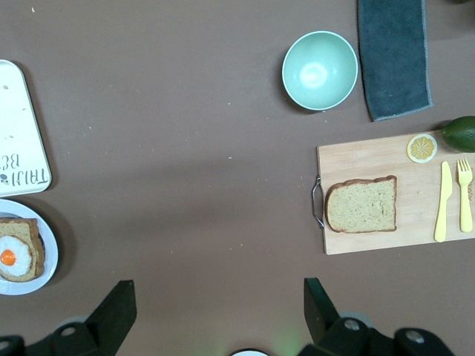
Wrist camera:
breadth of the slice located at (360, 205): 15 cm
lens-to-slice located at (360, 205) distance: 59 cm
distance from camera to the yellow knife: 59 cm
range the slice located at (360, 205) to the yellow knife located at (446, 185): 18 cm
